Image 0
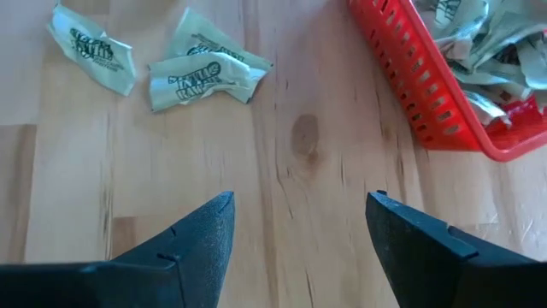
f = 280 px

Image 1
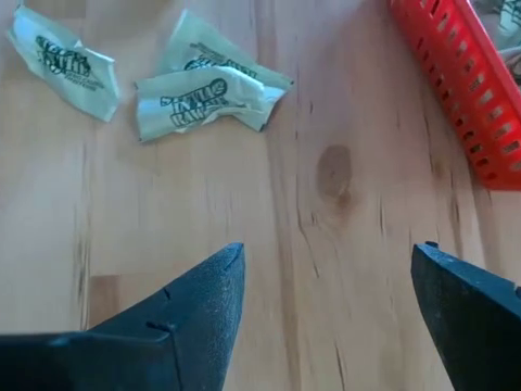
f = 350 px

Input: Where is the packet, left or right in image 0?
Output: left
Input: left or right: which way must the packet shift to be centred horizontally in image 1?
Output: right
